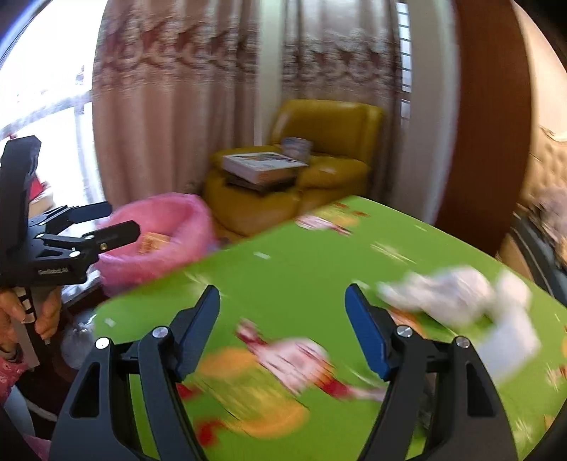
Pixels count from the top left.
Q1. Tell me the distance from the camera to the spot at (110, 165).
A1. 0.812 m

Q2. Check whether the distance from the camera to the spot at (223, 254) exceeds 0.6 m. True or false?
A2. false

Q3. Depth check: which is nearer the camera, the spot at (333, 334) or the spot at (181, 325)?
A3. the spot at (181, 325)

Q4. The spot at (362, 261) is less than 0.14 m from camera, true? True or false?
A4. false

Q5. Which lies at the greater depth: the spot at (443, 365) or the spot at (276, 412)?
A5. the spot at (276, 412)

Q6. Distance, the spot at (362, 261) to the spot at (443, 365)?
A6. 0.248 m

